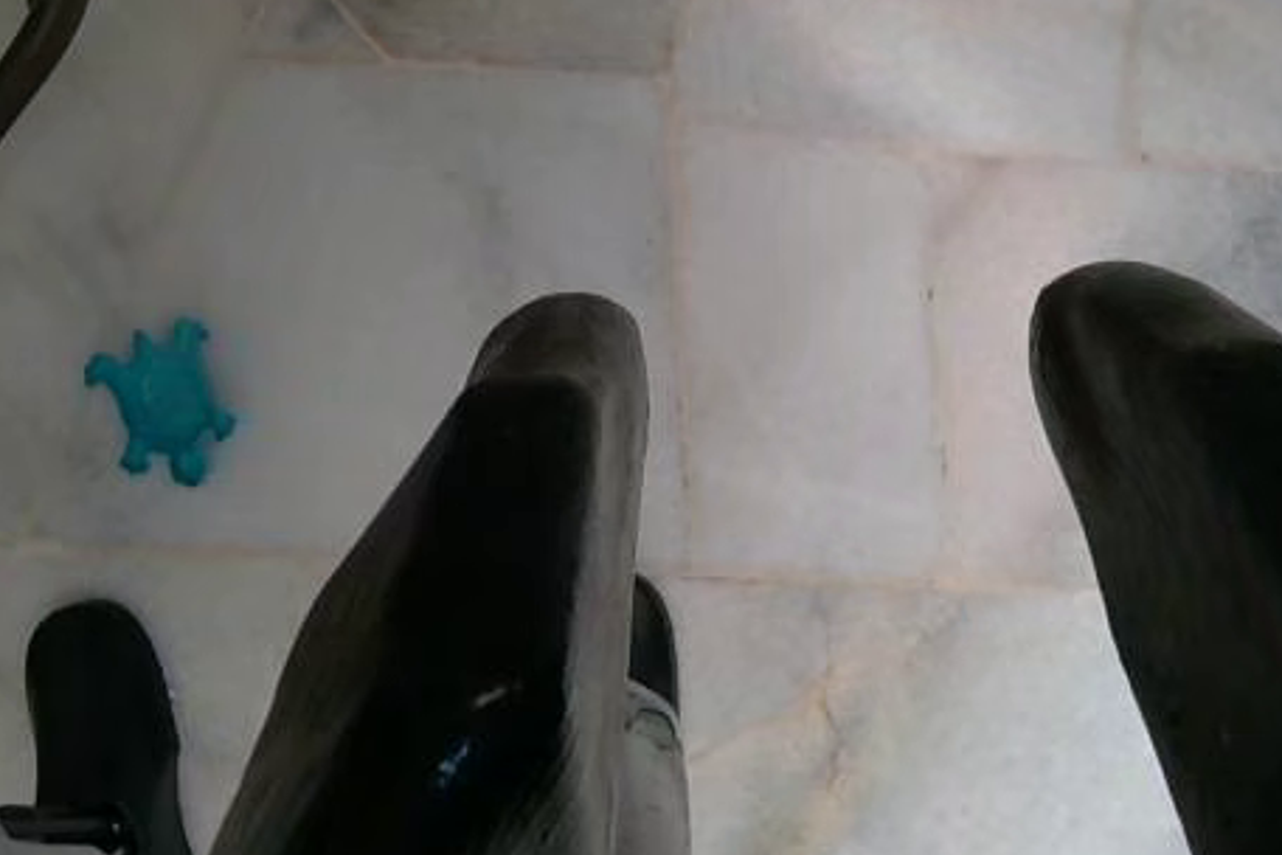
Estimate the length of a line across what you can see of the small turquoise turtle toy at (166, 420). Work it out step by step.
True size ≈ 9.2 cm
Opposite edges: (138, 332), (187, 485)
Size in pixels = sqrt((187 - 138)^2 + (485 - 332)^2) = 161 px
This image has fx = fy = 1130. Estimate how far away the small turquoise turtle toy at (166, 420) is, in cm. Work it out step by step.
Distance = focal length * true size / size in pixels = 1130 * 9.2 / 161 = 64.6 cm
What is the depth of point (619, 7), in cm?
68.5
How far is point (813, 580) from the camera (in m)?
0.639
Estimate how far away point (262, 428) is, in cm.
64.7
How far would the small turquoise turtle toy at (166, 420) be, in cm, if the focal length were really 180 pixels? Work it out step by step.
Distance = focal length * true size / size in pixels = 180 * 9.2 / 161 = 10.3 cm
